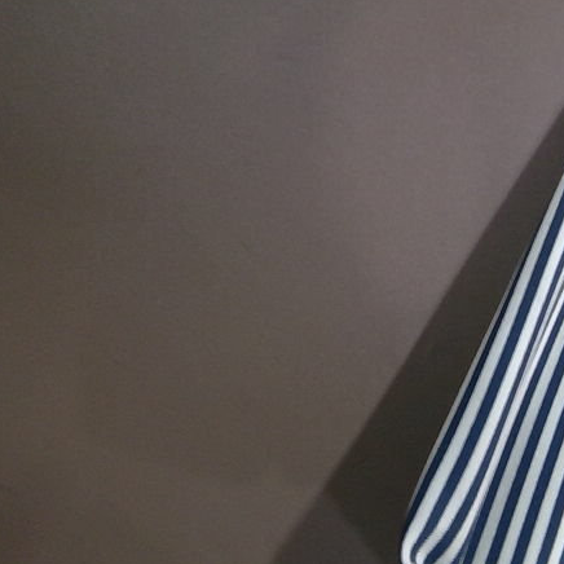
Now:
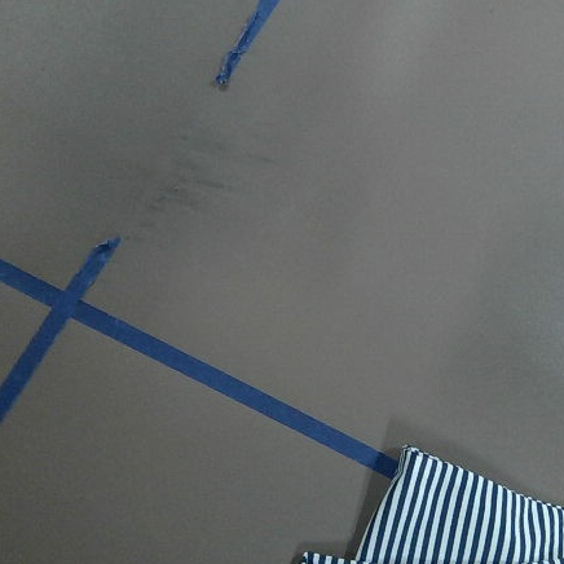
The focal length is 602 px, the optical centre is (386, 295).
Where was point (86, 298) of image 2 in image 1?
out of view
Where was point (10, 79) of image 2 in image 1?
out of view
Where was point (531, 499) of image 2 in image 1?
out of view
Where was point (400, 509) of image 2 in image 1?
out of view
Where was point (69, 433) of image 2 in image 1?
out of view
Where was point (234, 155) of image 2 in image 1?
out of view
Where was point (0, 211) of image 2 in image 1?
out of view
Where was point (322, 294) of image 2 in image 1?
out of view
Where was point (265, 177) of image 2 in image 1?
out of view
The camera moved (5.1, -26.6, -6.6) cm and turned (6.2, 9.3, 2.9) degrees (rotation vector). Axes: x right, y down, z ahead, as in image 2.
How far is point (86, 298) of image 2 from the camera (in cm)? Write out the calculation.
Same point in image 1: out of view, so can't triangulate
Depth by eye: about 30.7 cm
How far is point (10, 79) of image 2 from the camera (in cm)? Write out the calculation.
Same point in image 1: out of view, so can't triangulate
Depth by eye: about 32.2 cm
